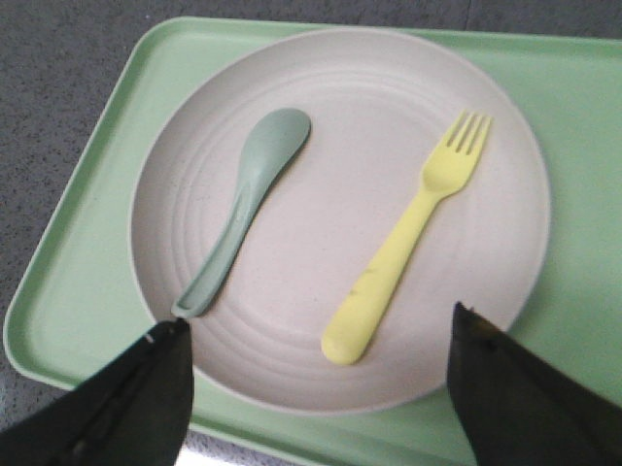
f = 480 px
Am I right that the spoon at (248, 199) is closer to the camera than the surface at (197, 24), or not?
yes
Am I right that the plate at (340, 208) is closer to the camera than the surface at (497, 282), or not?
no
Am I right that the surface at (117, 26) is closer to the camera than the fork at (408, 238), or not?
no
